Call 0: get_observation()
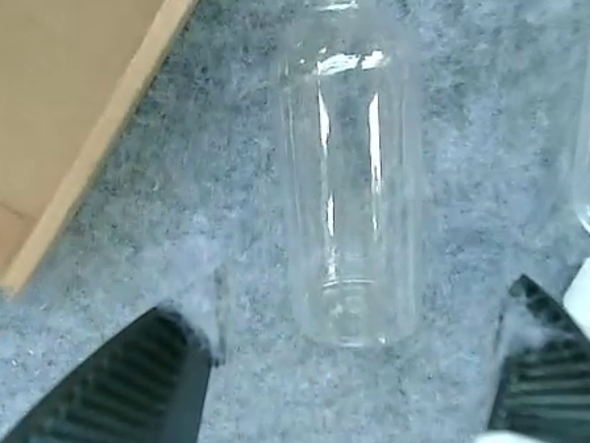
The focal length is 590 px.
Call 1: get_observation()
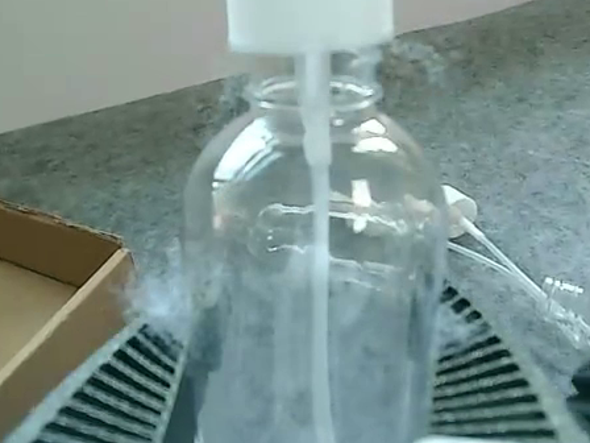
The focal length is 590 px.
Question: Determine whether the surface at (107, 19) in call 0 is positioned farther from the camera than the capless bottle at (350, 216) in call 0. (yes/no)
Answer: No.

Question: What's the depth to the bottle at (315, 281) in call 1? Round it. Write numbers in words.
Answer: Nine centimetres.

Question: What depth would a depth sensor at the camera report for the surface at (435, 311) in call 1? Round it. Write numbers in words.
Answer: Ten centimetres.

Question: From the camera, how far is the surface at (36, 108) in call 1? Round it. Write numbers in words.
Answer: Forty-one centimetres.

